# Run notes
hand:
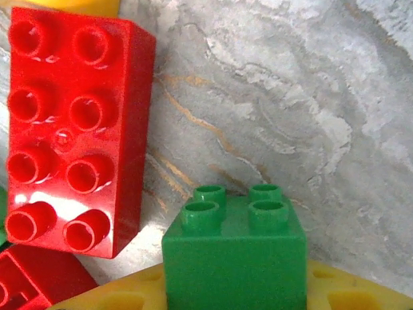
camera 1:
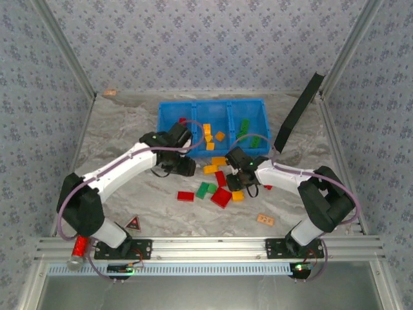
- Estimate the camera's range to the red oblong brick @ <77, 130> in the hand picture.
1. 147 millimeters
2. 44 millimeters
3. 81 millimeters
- 3
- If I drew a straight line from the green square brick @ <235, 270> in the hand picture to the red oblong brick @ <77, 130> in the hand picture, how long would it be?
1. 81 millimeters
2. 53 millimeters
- 2
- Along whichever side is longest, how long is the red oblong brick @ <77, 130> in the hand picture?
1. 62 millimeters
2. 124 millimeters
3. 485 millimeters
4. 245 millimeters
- 1
